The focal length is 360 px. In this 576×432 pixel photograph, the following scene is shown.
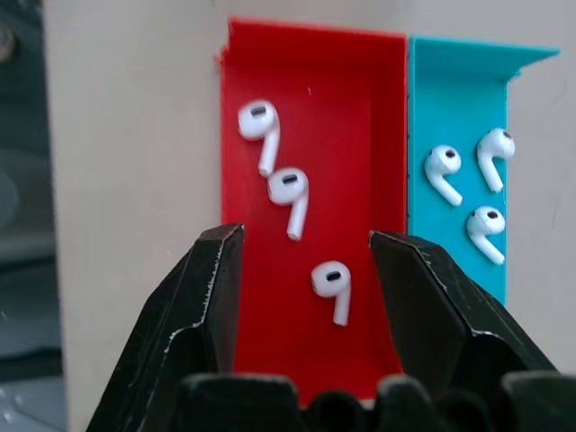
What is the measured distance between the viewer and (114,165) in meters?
0.154

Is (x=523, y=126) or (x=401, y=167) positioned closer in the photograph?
(x=401, y=167)

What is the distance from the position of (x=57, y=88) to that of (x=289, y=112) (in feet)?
0.328

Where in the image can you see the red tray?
(346, 81)

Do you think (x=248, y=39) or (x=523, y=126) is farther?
(x=523, y=126)

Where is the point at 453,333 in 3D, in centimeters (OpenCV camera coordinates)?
(3.0, 2.1, 6.3)

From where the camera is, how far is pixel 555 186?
192 millimetres

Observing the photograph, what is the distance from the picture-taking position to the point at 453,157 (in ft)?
0.565

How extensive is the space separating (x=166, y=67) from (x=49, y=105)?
2.04 inches

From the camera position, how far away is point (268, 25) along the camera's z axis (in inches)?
5.27

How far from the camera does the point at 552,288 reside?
0.625 feet

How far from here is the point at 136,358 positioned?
0.188 ft

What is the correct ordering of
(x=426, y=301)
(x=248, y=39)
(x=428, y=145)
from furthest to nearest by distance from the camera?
(x=428, y=145)
(x=248, y=39)
(x=426, y=301)

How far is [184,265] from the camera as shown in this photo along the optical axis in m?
0.073

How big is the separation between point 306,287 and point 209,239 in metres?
0.094

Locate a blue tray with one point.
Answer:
(454, 100)

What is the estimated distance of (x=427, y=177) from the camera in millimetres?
177

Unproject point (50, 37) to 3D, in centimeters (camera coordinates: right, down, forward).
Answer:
(-9.8, -7.6, 15.0)

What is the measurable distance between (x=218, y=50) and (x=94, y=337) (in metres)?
0.137
